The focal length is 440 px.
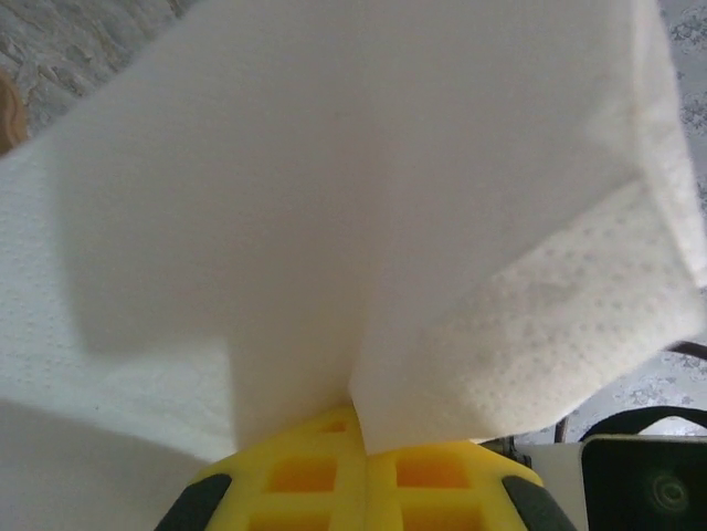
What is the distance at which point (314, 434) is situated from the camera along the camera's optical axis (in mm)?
76

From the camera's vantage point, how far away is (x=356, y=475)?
0.063 metres

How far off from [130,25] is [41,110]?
0.207 m

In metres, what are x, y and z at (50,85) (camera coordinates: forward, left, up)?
(0.484, 0.349, 0.204)

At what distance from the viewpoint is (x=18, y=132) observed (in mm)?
379

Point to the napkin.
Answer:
(331, 200)

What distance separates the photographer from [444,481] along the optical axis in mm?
68

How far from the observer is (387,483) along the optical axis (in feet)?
0.199

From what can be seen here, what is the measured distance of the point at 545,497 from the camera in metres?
0.057

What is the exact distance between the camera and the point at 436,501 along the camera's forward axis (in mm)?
57

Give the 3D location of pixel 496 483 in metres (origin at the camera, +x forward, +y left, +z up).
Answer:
(0.060, -0.019, -0.030)

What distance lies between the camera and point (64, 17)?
505mm

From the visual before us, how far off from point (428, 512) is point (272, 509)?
0.021 meters
